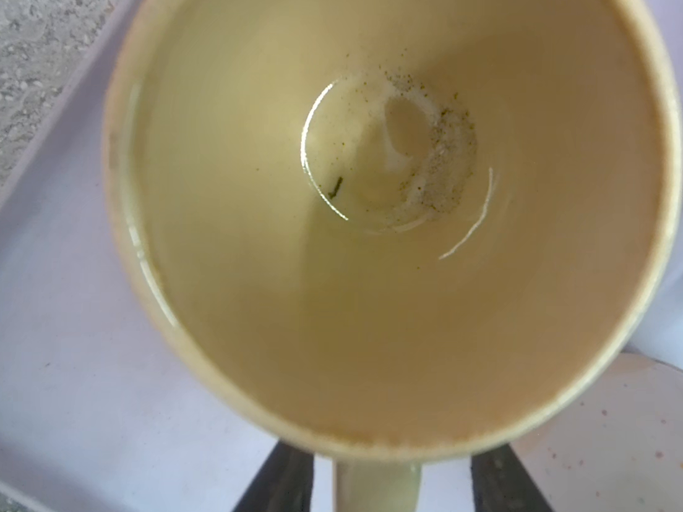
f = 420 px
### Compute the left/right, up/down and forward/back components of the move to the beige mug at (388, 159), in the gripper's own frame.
left by 0.002 meters, up by 0.040 meters, forward by 0.060 meters

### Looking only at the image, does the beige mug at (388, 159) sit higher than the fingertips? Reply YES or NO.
YES

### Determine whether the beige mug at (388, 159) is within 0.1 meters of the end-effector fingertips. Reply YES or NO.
YES

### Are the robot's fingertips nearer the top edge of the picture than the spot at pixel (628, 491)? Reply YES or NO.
YES

